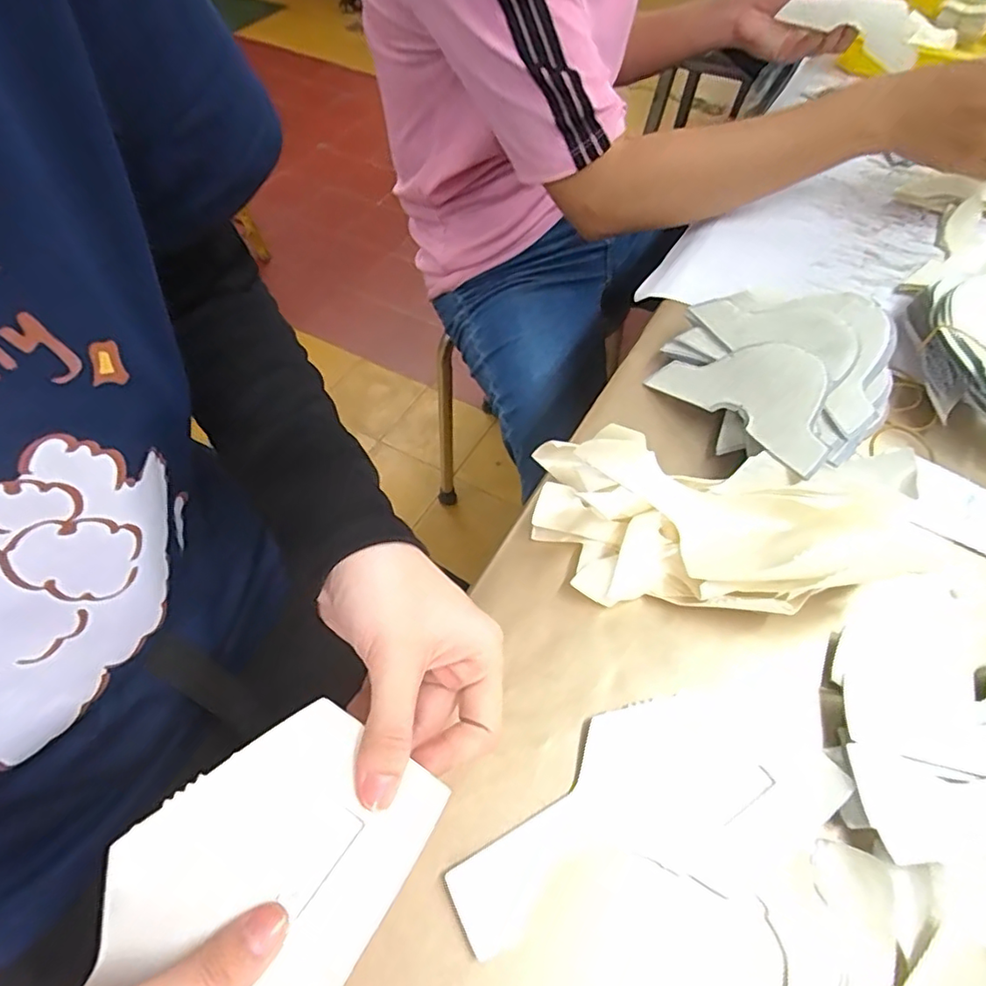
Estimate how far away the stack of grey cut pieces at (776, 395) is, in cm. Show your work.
Edge pixels: (645, 383), (892, 383)
Real size ≈ 16.7 cm
Size in the image = 892 − 645 = 247 px
Focal length ≈ 590 px
Distance = focal length × real size ÷ size in the image = 590 × 16.7 ÷ 247 = 39.9 cm
